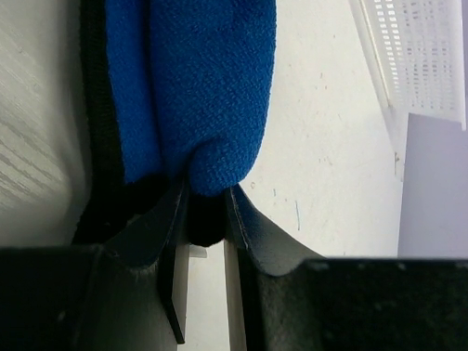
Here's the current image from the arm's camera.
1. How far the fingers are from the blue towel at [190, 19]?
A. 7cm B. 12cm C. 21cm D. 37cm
A. 7cm
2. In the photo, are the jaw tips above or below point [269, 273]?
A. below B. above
B. above
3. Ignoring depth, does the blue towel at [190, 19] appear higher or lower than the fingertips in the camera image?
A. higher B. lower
A. higher
